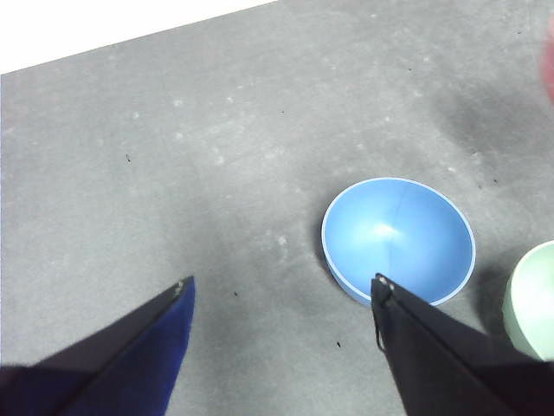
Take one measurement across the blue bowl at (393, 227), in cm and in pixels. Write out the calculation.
Real size ≈ 14.7 cm
Opposite edges: (322, 241), (473, 241)
Apparent size = 473 - 322 = 151 px
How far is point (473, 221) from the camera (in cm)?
48.6
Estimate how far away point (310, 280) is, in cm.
45.0
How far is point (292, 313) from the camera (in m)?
0.43
